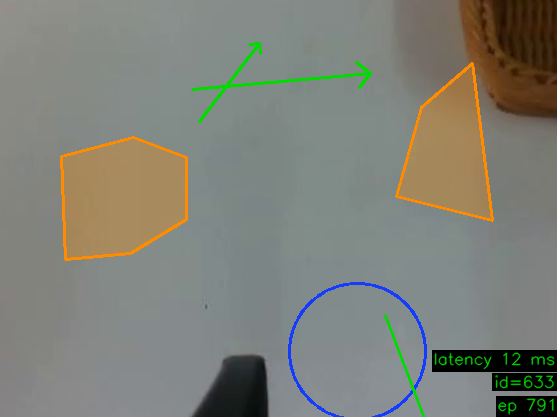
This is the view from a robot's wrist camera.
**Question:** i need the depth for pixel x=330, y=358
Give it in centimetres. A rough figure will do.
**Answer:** 38 centimetres.

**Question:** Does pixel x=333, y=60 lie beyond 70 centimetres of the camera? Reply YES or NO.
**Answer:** NO.

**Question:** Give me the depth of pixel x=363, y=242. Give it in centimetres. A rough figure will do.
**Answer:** 40 centimetres.

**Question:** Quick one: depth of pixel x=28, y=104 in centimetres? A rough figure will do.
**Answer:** 42 centimetres.

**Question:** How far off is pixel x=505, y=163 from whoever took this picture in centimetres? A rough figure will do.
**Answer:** 42 centimetres.

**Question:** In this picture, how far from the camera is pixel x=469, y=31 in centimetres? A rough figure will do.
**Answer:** 40 centimetres.

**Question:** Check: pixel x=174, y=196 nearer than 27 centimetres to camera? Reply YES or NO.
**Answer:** NO.

